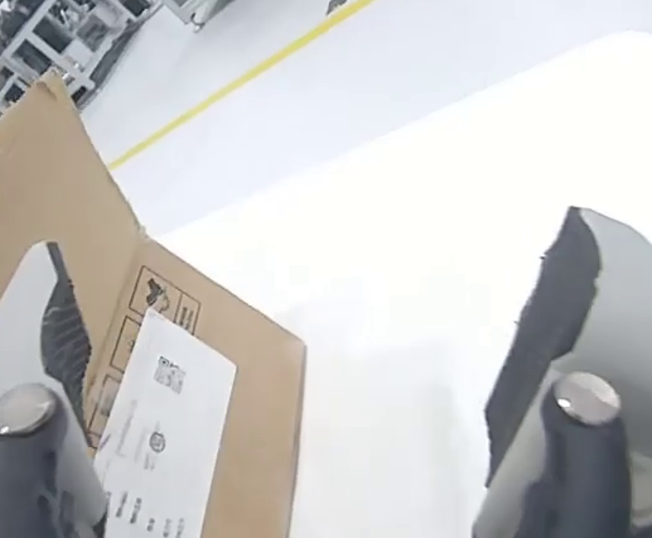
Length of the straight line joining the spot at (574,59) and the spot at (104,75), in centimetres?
539.8 cm
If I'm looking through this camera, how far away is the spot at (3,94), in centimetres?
506.4 cm
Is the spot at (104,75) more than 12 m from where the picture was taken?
No
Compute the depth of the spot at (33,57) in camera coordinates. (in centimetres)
508.3 cm
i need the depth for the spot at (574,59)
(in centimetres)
44.2 cm
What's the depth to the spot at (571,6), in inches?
59.1 in
